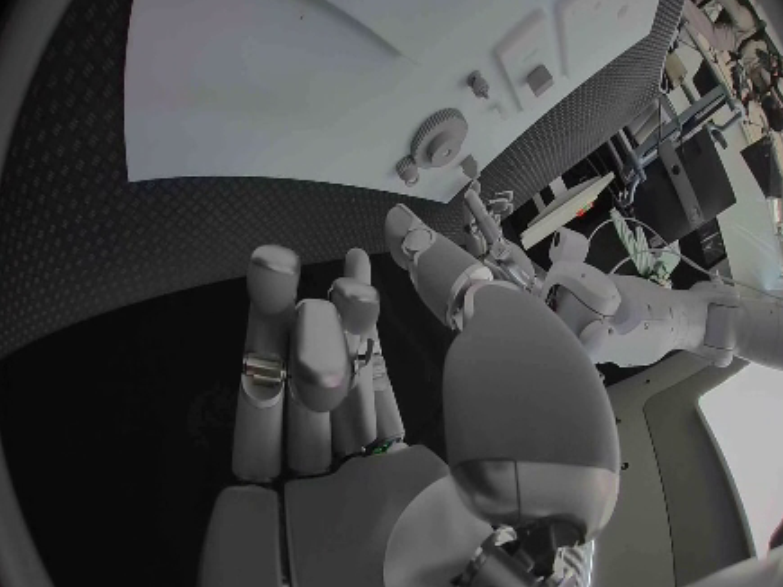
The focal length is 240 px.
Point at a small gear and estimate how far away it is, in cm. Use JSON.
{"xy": [440, 139], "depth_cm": 20.0}
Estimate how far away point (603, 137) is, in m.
0.450
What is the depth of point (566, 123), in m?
0.317
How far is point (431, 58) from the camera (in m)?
0.135
